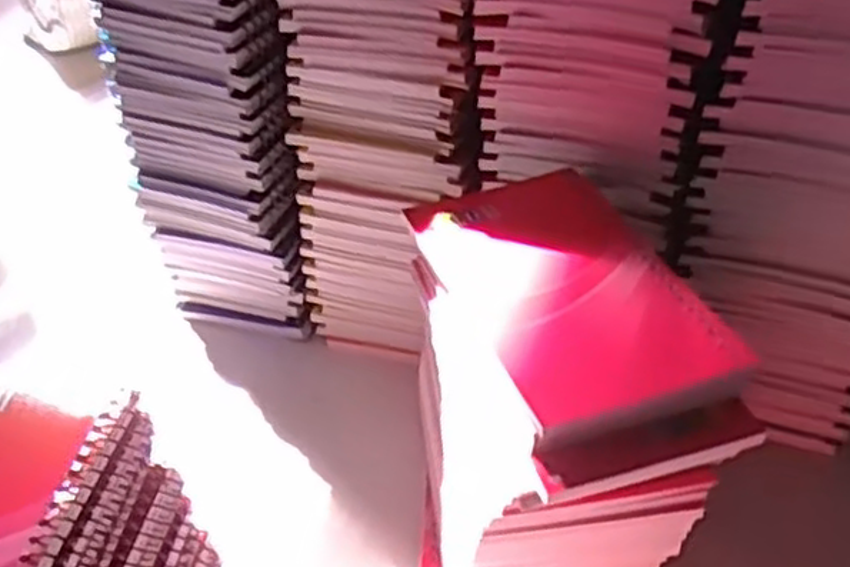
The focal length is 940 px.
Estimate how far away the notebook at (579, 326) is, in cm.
35.6
